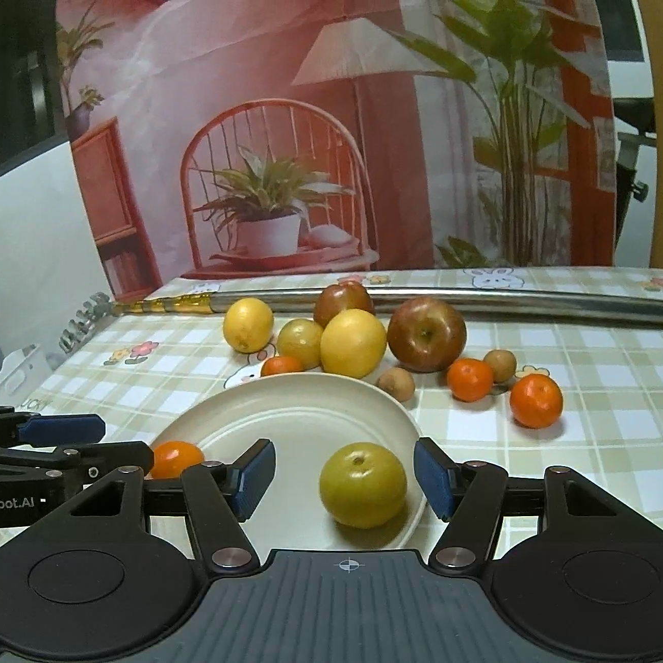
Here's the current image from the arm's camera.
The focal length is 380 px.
Input: Of the cream plate and the yellow-green round fruit, which is a longer way from the camera?
Output: I'd go with the cream plate.
Input: Before the grasp: does the yellow-green round fruit fit within a 3cm grip aperture?
Output: No
Input: What distance is the small orange mandarin from the camera at in cm?
Output: Estimated at 21.3cm.
